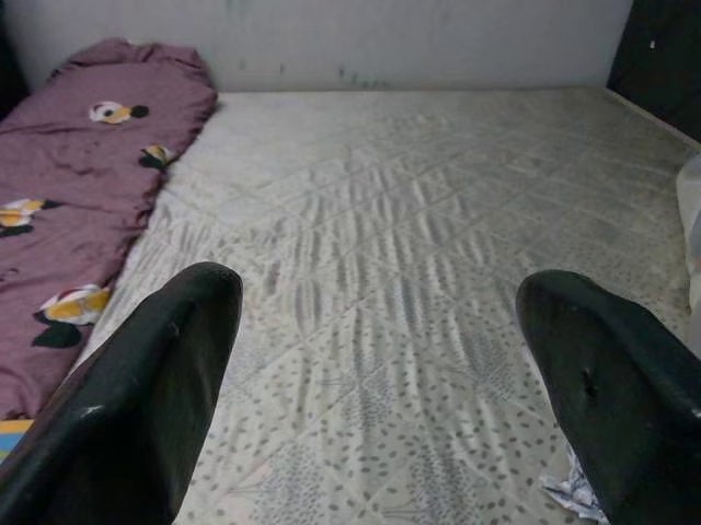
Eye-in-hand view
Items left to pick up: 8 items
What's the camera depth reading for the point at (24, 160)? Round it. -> In camera coordinates, the point at (24, 160) has a depth of 0.92 m.
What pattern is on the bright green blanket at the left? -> The blanket at the left is purple rather than green, and it has cartoon duck-like characters on it.
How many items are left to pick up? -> There are 8 items left to pick up.
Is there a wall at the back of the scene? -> Yes, there is.
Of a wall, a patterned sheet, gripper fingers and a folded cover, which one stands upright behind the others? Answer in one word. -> Wall
